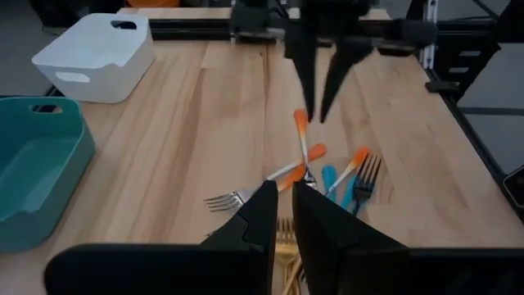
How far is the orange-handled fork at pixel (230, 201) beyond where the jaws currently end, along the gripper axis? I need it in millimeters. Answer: 217 mm
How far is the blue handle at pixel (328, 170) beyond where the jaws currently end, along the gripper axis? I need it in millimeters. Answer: 258 mm
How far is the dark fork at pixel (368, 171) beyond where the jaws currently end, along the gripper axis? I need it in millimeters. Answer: 258 mm
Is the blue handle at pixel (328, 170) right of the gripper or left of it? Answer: right
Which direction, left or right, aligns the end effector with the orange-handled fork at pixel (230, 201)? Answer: left
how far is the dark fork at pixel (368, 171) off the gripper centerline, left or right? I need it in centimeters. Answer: right by 14.3 cm
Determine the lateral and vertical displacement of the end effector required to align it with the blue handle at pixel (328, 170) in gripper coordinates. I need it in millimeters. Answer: right by 84 mm; down by 105 mm
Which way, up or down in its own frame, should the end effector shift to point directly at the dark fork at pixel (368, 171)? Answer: down
